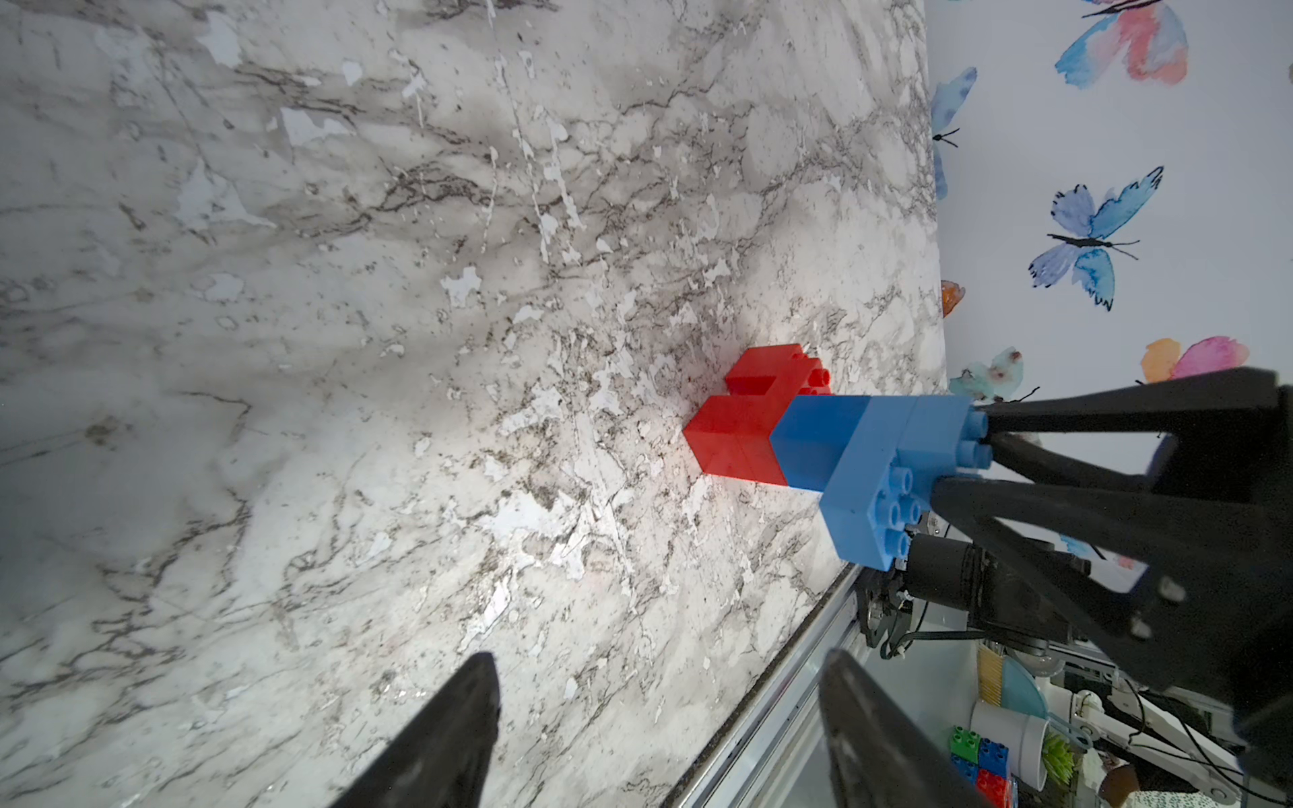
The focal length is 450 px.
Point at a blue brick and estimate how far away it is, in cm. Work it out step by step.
Pixel: (819, 422)
Opposite edges: (787, 483), (832, 395)
Size in the image = sqrt((832 - 787)**2 + (483 - 395)**2) = 99 px
Physical size ~ 4.6 cm
Distance from the camera = focal length * physical size / size in the image = 450 * 4.6 / 99 = 20.9 cm
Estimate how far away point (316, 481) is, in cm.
14.5
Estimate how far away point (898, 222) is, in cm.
48.6
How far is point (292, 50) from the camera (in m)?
0.138
